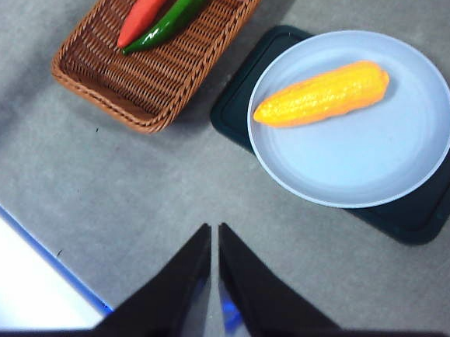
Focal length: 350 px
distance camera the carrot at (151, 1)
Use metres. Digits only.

0.472

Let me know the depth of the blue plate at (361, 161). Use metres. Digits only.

0.362

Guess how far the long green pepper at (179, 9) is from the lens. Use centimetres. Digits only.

45.4

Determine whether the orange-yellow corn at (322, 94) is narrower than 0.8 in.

No

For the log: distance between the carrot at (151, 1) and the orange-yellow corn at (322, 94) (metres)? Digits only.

0.268

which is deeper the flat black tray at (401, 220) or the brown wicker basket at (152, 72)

brown wicker basket

